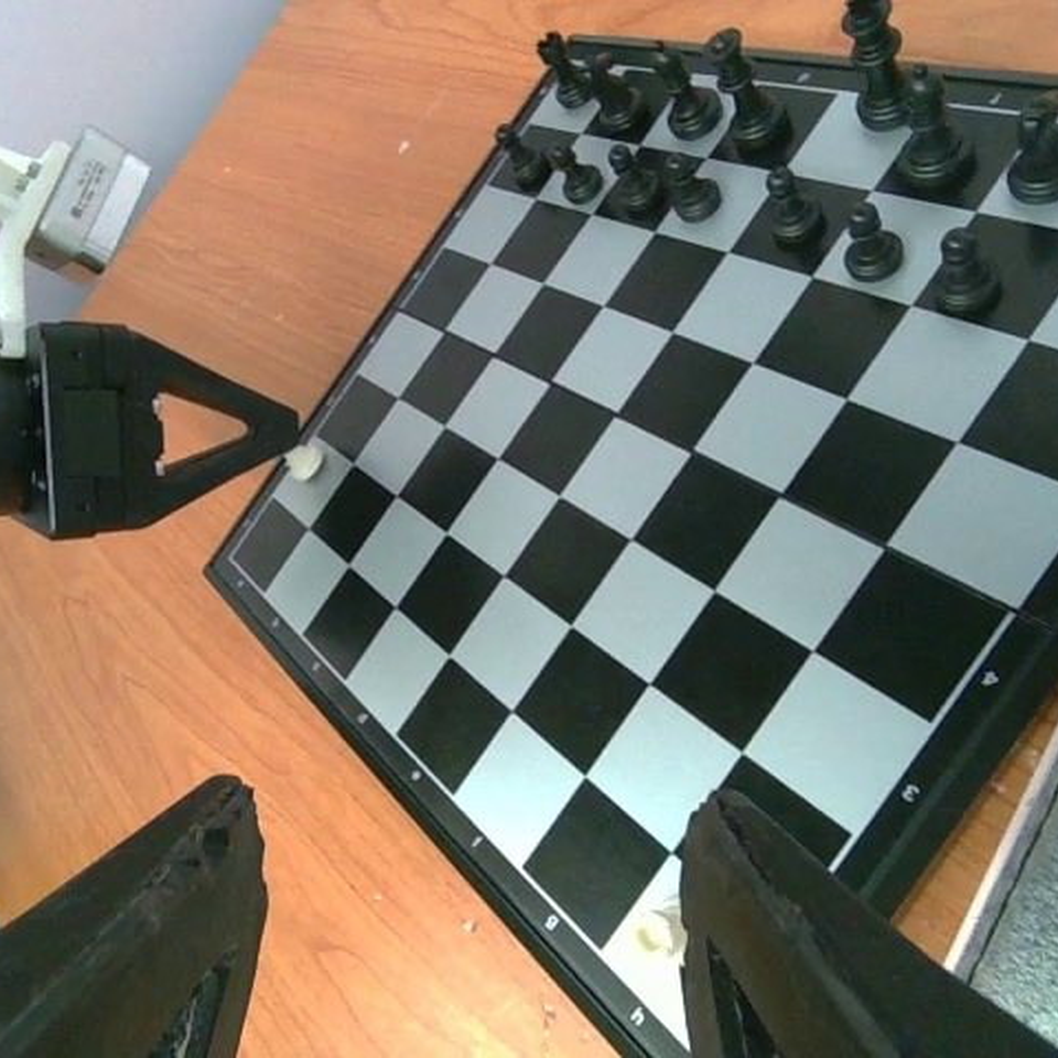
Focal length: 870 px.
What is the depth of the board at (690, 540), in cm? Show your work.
True span ≈ 27.9 cm
Endpoints: (464, 869), (1009, 78)
Span in pixels = √((1009 - 464)² + (869 - 78)²) = 961 px
Depth = focal length × true span / span in pixels = 870 × 27.9 / 961 = 25.3 cm
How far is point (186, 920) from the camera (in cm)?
7.1
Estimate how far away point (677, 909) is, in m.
0.21
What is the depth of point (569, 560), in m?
0.27
